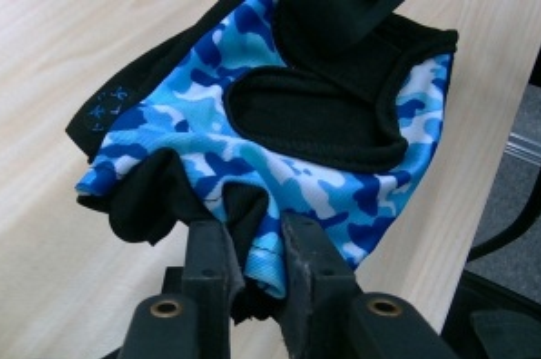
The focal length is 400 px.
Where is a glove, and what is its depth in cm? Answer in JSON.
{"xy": [244, 127], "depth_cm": 9.7}
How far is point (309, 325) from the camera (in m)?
0.074
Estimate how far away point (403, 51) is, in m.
0.112
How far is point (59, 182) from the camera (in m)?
0.200
